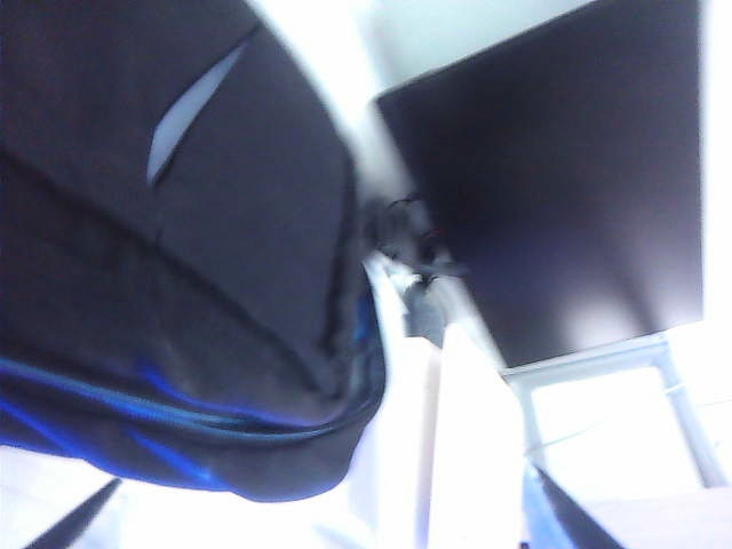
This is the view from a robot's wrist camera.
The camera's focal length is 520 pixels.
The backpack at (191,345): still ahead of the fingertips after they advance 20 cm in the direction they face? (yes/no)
No.
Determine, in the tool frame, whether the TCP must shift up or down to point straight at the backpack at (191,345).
Down.
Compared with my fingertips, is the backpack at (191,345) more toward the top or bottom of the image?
Top.
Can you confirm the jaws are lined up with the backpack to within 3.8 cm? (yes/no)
No.
